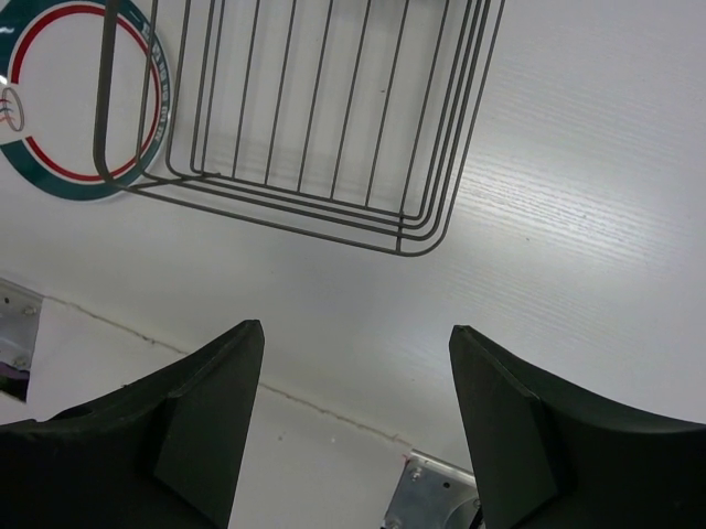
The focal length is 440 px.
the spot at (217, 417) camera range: 102 millimetres
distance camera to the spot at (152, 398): 82 millimetres
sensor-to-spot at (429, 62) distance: 353 millimetres
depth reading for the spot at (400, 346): 396 millimetres
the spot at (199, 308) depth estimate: 425 millimetres
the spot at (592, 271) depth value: 355 millimetres
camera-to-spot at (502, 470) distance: 94 millimetres
